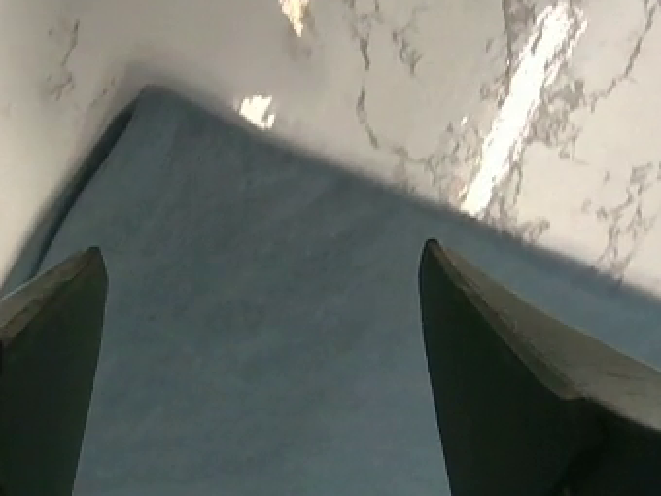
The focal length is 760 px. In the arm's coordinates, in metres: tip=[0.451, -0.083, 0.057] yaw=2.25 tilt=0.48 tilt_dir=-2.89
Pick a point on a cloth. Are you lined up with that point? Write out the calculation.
Cloth: pixel (263, 495)
Going straight down, the gripper lands at: (222, 173)
Gap right in the picture ~ 0.011 m
Gap up in the picture ~ -0.120 m
Picture right, in the arm's axes = (cos(yaw), sin(yaw)) = (cos(2.25), sin(2.25)) = (-0.628, 0.778)
Picture up, in the arm's axes = (-sin(yaw), cos(yaw)) = (-0.778, -0.628)
Move = gap right * picture right + gap up * picture up = 0.011 * (-0.628, 0.778) + (-0.120) * (-0.778, -0.628) = (0.086, 0.084) m
New position = tip + move = (0.451, -0.083) + (0.086, 0.084) = (0.537, 0.001) m
Length of the move = sqrt(0.086**2 + 0.084**2) = 0.120 m
Lined up (within 0.02 m)? 0.120 >= 0.02, so no
